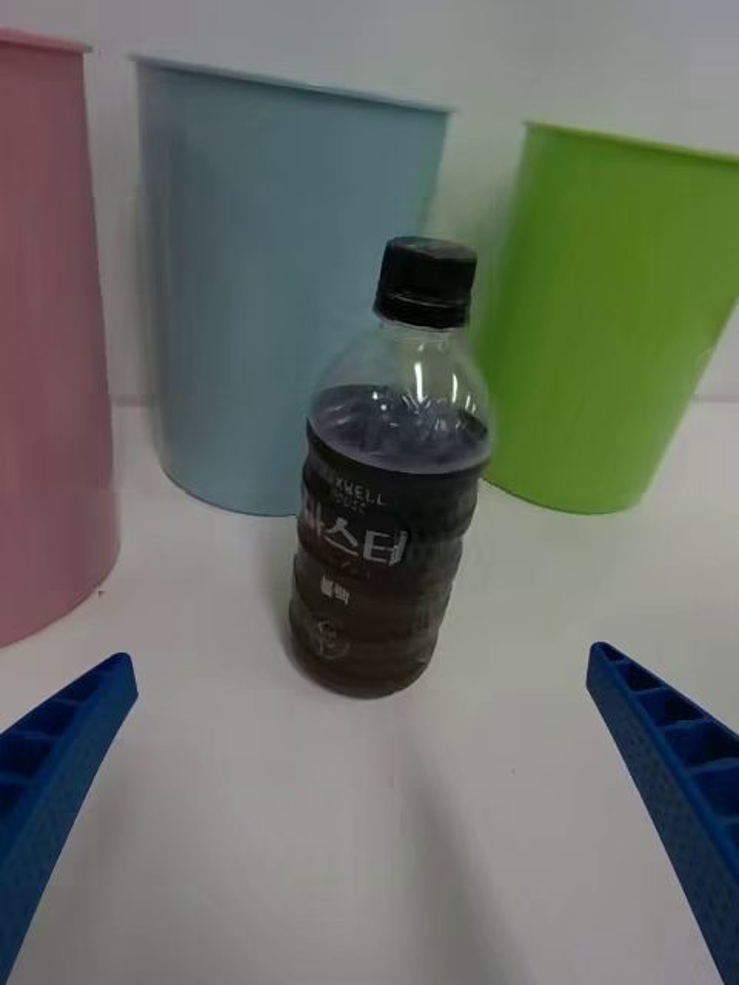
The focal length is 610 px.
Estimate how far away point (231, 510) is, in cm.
37.1
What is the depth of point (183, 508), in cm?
36.5
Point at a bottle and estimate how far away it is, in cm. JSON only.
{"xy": [399, 442], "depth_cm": 19.8}
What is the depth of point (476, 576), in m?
0.35
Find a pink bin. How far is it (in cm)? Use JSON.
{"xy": [57, 504], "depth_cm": 25.2}
